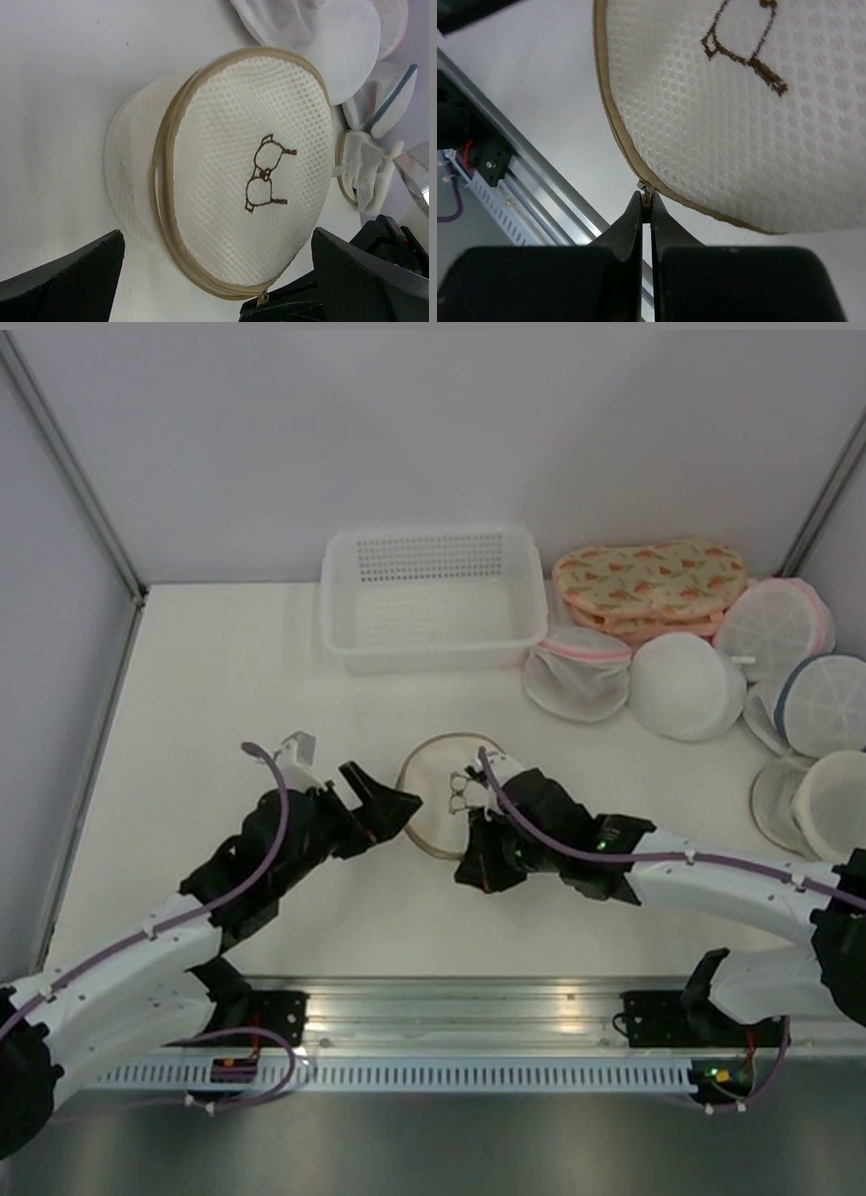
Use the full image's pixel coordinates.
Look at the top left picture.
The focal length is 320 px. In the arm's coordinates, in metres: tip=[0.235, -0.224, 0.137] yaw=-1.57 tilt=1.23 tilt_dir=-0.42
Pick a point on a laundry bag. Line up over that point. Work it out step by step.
Laundry bag: pixel (254, 162)
Going straight down, the gripper lands at: (80, 240)
Gap right in the picture: about 0.059 m
Gap up in the picture: about 0.050 m
Picture right, in the arm's axes = (cos(yaw), sin(yaw)) = (cos(-1.57), sin(-1.57)) = (0.001, -1.000)
Picture up, in the arm's axes = (-sin(yaw), cos(yaw)) = (1.000, 0.001)
Move = gap right * picture right + gap up * picture up = 0.059 * (0.001, -1.000) + 0.050 * (1.000, 0.001) = (0.050, -0.059) m
New position = tip + move = (0.235, -0.224) + (0.050, -0.059) = (0.285, -0.283) m
Distance to move = sqrt(0.050^2 + (-0.059)^2) = 0.077 m
Lined up already (within 0.02 m)? 0.077 >= 0.02, so no
